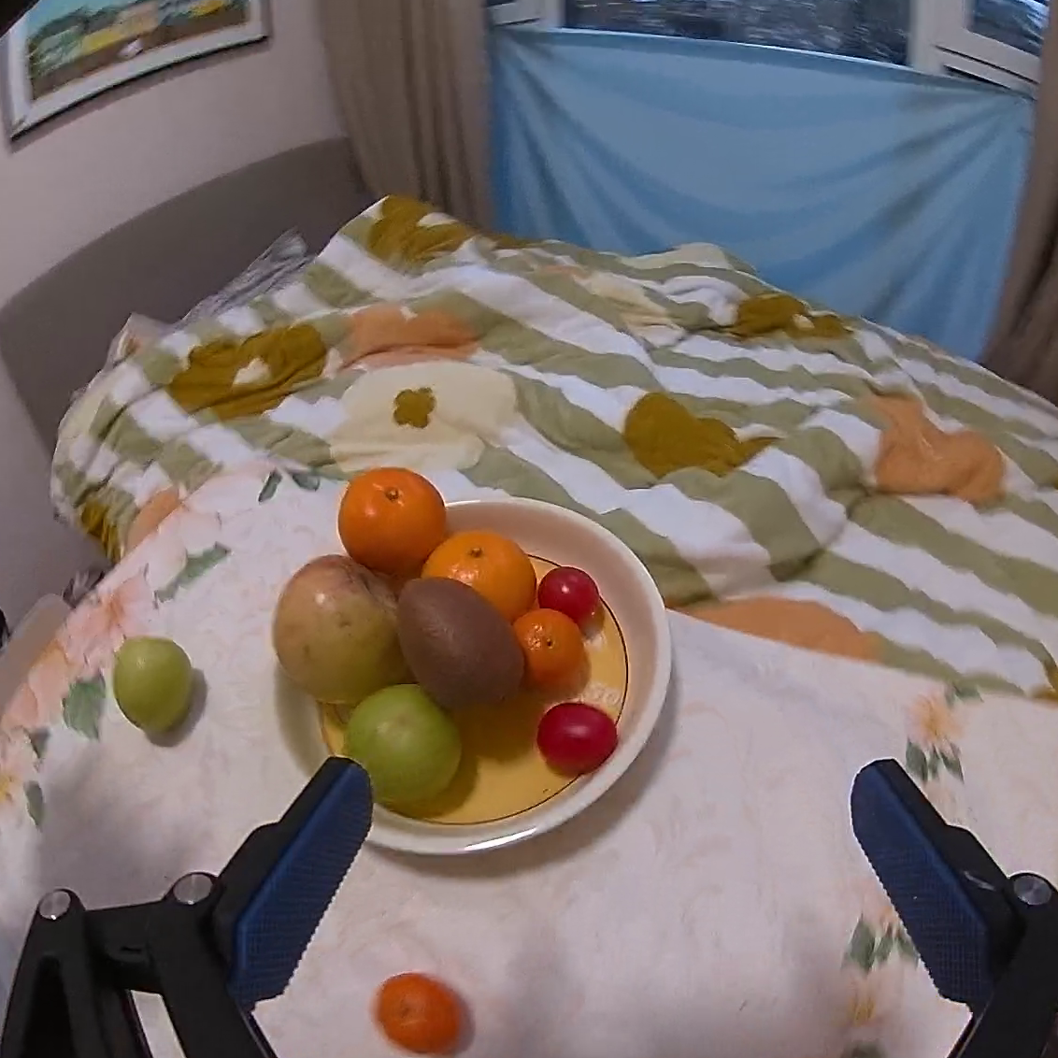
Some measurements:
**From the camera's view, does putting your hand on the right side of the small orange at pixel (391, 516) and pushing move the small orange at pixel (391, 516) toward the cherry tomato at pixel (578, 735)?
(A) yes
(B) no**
B

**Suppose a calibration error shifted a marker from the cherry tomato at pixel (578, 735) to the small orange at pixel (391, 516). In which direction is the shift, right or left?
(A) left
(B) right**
A

